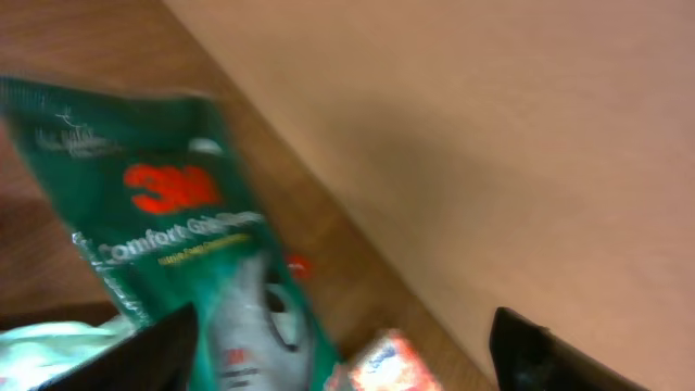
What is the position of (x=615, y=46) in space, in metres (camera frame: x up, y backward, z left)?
(0.066, -0.155, -0.121)

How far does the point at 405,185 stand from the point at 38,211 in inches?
9.49

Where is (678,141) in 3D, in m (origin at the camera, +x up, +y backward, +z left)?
(0.024, -0.160, -0.153)

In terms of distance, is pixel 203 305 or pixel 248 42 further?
pixel 248 42

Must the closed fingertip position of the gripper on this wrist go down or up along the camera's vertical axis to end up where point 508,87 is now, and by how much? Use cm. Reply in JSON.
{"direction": "up", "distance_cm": 9.3}

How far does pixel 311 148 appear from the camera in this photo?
0.311 metres

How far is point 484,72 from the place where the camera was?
194mm

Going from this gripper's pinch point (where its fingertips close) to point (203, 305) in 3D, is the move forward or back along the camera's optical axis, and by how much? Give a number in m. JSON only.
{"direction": "forward", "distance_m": 0.063}

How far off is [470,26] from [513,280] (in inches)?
7.17

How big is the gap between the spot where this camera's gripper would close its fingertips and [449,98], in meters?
0.165

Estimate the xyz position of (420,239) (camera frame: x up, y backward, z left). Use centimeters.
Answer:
(-3.8, -29.6, -6.4)

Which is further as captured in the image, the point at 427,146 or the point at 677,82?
the point at 427,146

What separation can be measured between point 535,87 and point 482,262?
0.457 ft

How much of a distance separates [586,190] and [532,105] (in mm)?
58

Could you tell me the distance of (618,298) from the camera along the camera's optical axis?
220mm

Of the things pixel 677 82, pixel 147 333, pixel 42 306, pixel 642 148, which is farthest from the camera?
pixel 42 306

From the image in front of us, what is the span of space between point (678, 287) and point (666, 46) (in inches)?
5.29

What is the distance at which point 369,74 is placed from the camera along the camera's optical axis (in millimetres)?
238

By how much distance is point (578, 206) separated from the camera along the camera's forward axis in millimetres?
204

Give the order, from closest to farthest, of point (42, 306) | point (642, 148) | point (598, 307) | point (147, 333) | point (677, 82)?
point (147, 333) → point (677, 82) → point (642, 148) → point (42, 306) → point (598, 307)

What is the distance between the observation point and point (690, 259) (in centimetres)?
18.4

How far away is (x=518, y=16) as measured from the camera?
0.564ft

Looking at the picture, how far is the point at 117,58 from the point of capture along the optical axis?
26.7 centimetres

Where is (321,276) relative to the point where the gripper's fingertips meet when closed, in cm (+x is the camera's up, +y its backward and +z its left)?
(-3.4, -19.9, 1.8)

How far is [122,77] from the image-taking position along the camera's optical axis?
264 mm

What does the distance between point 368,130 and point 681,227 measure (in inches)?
7.40

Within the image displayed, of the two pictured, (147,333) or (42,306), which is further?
(42,306)
